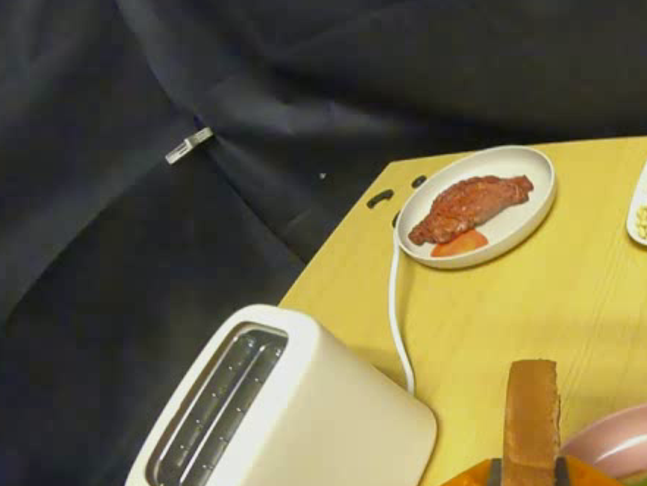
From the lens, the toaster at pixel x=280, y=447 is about 0.252m away.
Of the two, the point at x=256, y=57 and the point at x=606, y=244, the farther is the point at x=256, y=57.
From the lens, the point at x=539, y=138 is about 0.647m away.
